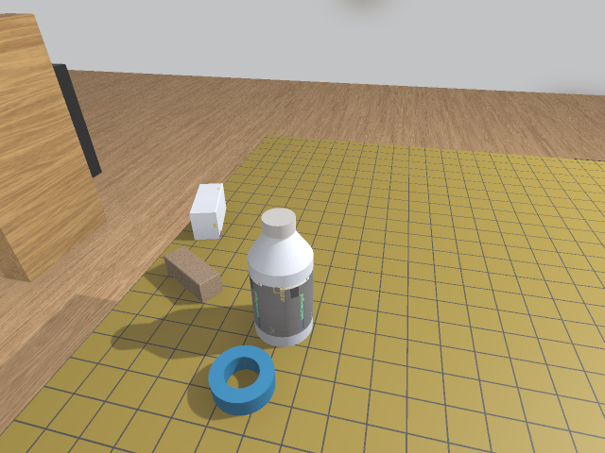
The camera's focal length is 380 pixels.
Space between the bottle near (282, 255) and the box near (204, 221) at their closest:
15.3 centimeters
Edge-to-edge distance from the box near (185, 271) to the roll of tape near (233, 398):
8.9 centimeters
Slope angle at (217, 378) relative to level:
0°
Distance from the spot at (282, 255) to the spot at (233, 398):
12.6 centimeters
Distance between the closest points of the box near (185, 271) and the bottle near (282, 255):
5.9 centimeters
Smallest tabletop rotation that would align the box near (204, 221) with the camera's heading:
3°
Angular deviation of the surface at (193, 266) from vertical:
90°
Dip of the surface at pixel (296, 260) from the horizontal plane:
56°
